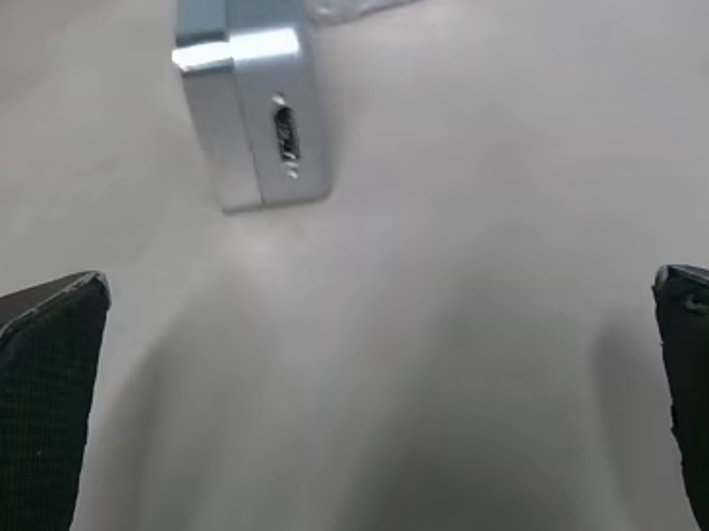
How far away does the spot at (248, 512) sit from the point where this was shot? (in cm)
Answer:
Roughly 11.7 centimetres
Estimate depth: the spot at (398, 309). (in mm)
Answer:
Roughly 140 millimetres
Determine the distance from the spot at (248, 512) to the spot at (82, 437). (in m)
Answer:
Roughly 0.038 metres
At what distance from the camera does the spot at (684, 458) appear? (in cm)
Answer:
Roughly 9.3 centimetres
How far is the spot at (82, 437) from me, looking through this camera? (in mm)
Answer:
Roughly 88 millimetres
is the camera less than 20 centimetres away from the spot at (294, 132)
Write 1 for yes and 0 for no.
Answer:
1
